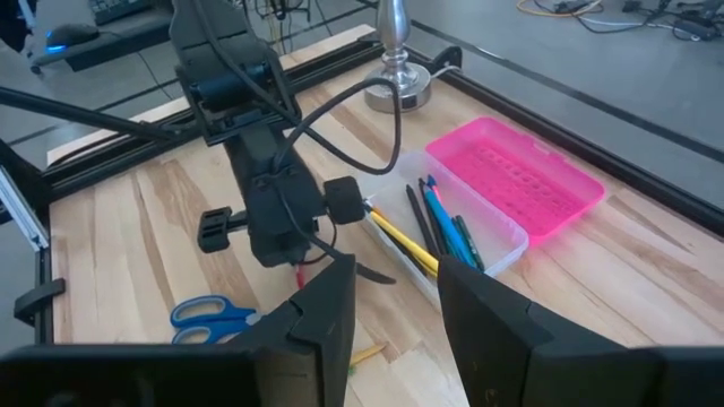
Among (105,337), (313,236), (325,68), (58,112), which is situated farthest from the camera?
(325,68)

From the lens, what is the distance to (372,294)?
43.7 cm

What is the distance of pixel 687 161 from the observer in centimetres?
167.2

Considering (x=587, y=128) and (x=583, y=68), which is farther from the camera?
(x=583, y=68)

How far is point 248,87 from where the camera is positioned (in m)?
0.305

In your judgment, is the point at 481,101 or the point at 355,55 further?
the point at 355,55

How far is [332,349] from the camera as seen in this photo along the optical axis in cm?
6.8

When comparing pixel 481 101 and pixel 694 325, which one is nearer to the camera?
pixel 694 325

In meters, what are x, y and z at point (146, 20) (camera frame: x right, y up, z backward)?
(-0.597, 0.513, -1.010)

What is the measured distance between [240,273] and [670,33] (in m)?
3.186

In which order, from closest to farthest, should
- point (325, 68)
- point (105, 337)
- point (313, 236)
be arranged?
1. point (313, 236)
2. point (105, 337)
3. point (325, 68)

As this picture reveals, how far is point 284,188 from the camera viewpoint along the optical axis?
0.982 feet

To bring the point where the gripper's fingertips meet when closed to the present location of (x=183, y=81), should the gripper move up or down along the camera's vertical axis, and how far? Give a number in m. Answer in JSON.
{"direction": "up", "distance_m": 0.121}

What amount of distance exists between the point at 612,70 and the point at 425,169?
2.368 meters

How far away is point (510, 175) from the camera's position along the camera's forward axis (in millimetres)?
529

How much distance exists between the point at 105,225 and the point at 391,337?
48.0 centimetres

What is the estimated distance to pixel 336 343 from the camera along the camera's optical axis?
0.241 ft

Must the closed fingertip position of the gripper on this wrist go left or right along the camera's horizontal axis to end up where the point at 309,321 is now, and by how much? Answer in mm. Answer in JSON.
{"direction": "left", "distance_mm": 20}

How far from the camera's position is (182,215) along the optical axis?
0.565m

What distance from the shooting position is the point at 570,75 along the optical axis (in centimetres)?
227.3

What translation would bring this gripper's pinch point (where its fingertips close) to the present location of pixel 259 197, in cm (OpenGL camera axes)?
(-9.6, 2.6, -19.7)

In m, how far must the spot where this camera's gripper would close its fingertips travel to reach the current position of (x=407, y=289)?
0.338

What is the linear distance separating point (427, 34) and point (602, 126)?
1657mm

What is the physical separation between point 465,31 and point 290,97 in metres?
2.984

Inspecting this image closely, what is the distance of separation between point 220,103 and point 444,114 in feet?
1.442

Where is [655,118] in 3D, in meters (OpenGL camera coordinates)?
(1.528, 0.458, -1.900)

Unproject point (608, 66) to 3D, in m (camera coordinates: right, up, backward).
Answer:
(1.535, 0.874, -2.279)
